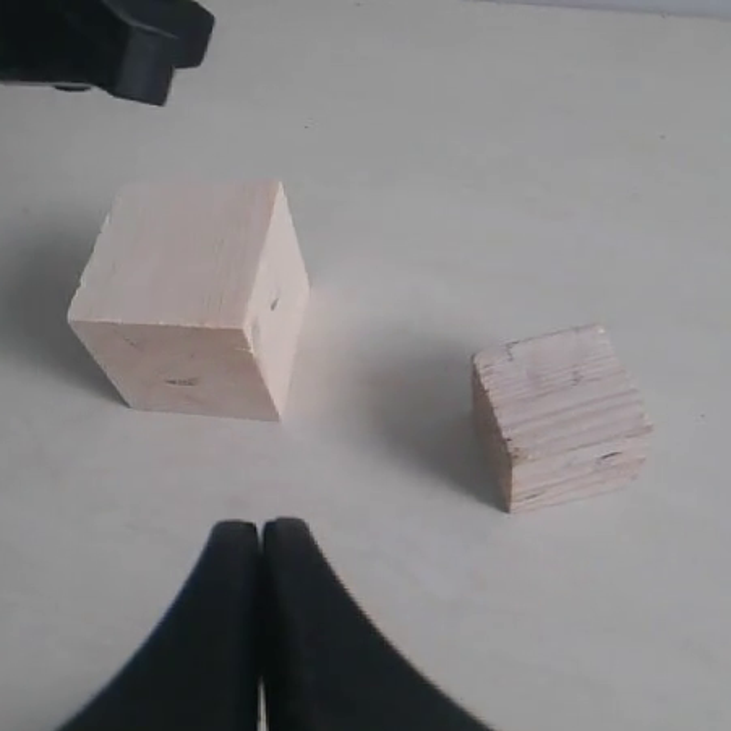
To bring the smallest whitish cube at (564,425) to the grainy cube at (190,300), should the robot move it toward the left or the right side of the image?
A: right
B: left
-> B
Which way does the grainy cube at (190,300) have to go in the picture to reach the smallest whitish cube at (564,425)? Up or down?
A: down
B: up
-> A
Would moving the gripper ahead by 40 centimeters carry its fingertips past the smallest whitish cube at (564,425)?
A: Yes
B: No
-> A
